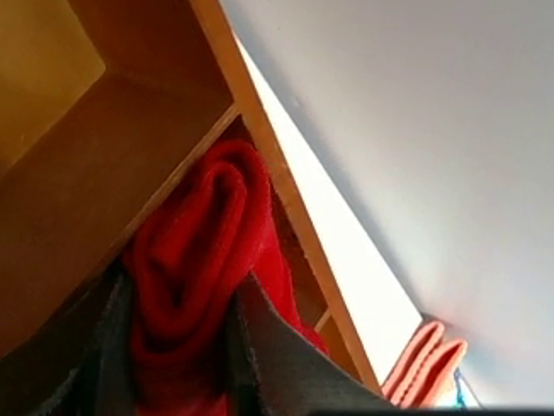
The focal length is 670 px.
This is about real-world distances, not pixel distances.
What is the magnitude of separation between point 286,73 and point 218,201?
105 millimetres

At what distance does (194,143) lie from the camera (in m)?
0.14

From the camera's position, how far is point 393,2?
174 millimetres

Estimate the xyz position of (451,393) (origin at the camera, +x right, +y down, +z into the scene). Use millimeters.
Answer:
(108, 116, 429)

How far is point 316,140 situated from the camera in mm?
261

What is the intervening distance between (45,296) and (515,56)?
124 millimetres

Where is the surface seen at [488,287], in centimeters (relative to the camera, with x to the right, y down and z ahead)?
(9.7, 3.7, 31.9)

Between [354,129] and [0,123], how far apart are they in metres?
0.14

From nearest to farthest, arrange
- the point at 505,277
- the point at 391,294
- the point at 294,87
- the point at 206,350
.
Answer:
1. the point at 206,350
2. the point at 294,87
3. the point at 505,277
4. the point at 391,294

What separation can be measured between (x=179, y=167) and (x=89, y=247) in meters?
0.03

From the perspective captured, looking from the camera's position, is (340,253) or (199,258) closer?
(199,258)

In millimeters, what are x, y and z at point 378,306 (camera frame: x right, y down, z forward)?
(51, 51, 351)

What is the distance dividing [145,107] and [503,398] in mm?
428

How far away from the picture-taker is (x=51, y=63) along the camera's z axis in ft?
0.51

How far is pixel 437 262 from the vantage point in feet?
1.06

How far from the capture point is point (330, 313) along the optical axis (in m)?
0.20

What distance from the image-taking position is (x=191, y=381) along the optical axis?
12.5cm

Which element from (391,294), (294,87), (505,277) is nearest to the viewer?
(294,87)

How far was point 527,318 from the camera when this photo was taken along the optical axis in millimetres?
328

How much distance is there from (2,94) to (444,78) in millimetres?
119

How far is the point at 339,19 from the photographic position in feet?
0.63

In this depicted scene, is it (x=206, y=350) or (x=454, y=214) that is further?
(x=454, y=214)

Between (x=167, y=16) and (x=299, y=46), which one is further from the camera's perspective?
(x=299, y=46)
